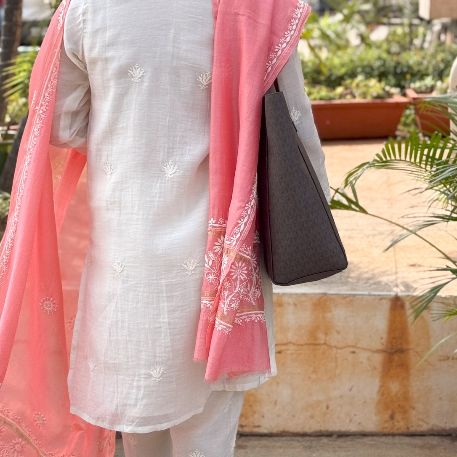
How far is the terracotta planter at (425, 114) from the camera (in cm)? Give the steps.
Opposite edges: (409, 88), (428, 135)
Real span ~ 31.8 cm
Apparent span = sqrt((428 - 409)**2 + (135 - 88)**2) = 51 px
Focal length ~ 910 px
Depth = focal length * real span / apparent span = 910 * 31.8 / 51 = 567.4 cm
